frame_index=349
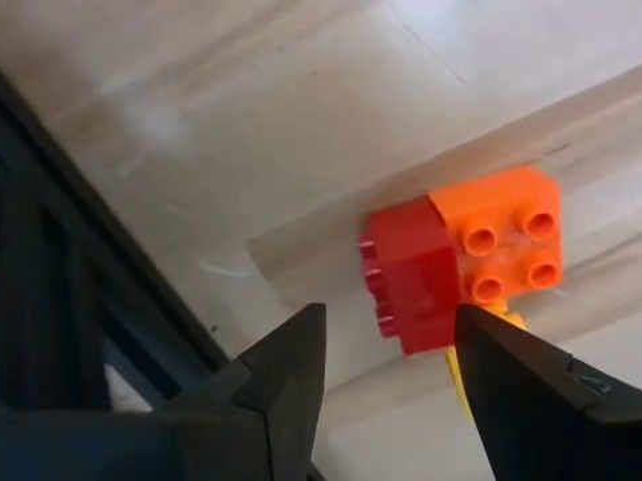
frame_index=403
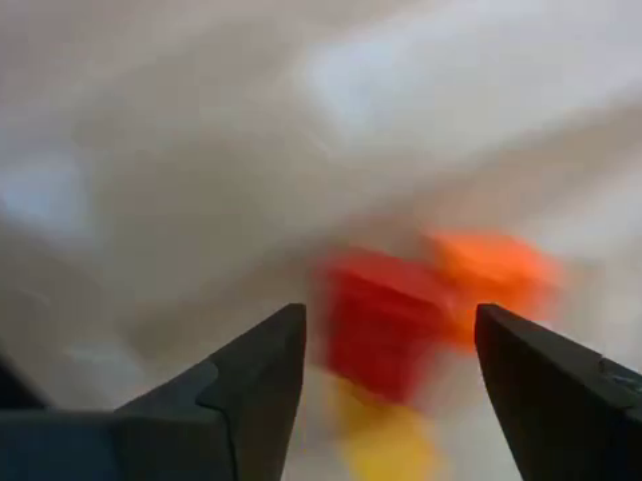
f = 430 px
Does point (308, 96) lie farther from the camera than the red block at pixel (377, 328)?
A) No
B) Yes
A) No

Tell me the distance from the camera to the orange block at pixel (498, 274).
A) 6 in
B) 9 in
A) 6 in

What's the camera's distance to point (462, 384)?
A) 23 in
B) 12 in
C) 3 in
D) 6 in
D) 6 in

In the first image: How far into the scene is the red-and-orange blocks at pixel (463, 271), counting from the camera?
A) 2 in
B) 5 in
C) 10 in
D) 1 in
B) 5 in

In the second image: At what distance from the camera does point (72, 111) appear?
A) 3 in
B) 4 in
B) 4 in

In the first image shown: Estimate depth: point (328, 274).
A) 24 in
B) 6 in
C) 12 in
B) 6 in

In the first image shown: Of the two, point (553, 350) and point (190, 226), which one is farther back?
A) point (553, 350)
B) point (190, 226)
B) point (190, 226)

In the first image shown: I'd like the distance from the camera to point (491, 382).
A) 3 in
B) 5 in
A) 3 in

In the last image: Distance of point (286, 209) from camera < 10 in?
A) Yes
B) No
A) Yes

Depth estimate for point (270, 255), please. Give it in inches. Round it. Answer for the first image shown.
6 in

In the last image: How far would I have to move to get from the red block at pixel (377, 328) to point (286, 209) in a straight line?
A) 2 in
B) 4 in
A) 2 in

